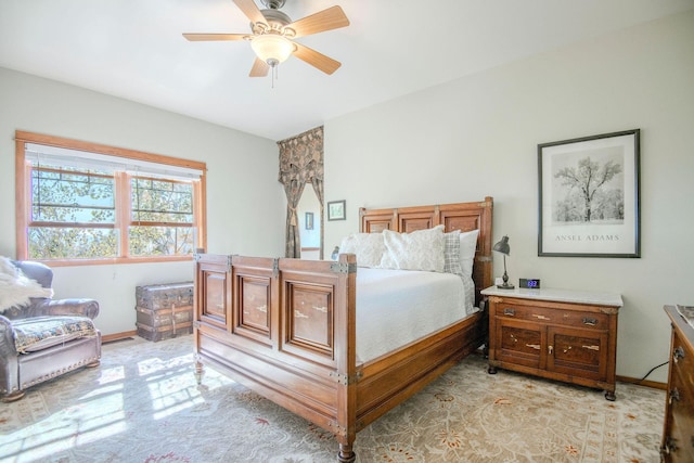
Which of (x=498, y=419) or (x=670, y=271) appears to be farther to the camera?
(x=670, y=271)

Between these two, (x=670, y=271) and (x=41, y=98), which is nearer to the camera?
(x=670, y=271)

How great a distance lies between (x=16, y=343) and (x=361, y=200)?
141 inches

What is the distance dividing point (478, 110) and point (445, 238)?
1437 millimetres

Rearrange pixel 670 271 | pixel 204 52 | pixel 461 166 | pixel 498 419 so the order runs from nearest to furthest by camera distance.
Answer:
pixel 498 419
pixel 670 271
pixel 204 52
pixel 461 166

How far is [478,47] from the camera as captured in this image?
116 inches

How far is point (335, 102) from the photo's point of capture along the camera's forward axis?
13.8ft

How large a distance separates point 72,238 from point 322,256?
313 cm

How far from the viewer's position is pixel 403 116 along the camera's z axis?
158 inches

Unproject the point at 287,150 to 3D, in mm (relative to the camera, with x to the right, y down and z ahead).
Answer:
(-1037, -1427, 5707)

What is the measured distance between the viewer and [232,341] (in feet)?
7.71

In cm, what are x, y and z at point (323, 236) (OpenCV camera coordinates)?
(-36, 8, 506)

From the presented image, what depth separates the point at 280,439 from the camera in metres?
1.92

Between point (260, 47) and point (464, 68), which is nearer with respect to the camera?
point (260, 47)

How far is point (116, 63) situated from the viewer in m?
3.20

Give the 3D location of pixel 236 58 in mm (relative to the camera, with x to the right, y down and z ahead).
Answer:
(-1048, -1652, 3098)

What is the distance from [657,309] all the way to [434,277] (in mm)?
1752

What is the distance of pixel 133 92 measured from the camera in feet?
12.7

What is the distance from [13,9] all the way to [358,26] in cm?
261

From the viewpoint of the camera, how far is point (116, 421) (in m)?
2.12

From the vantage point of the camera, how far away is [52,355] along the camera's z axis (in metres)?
2.63

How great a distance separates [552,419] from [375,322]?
138 centimetres

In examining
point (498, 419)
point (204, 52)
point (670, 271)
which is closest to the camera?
point (498, 419)
